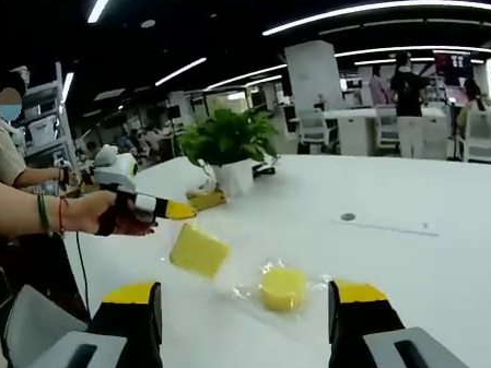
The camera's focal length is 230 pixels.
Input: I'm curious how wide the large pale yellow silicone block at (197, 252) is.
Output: About 0.077 m, judging by the image.
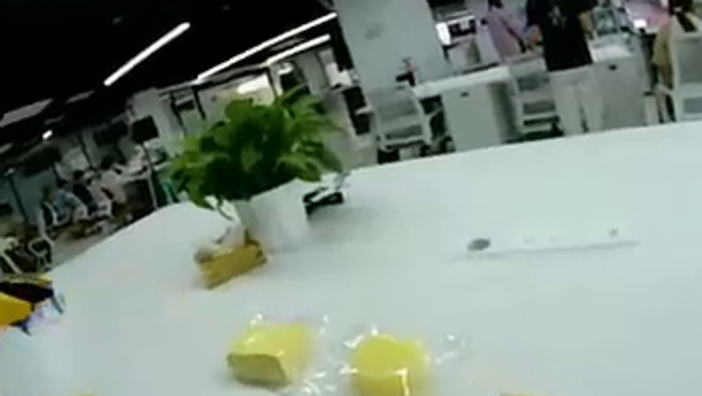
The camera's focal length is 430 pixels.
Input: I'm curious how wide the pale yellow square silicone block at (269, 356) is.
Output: About 0.096 m, judging by the image.
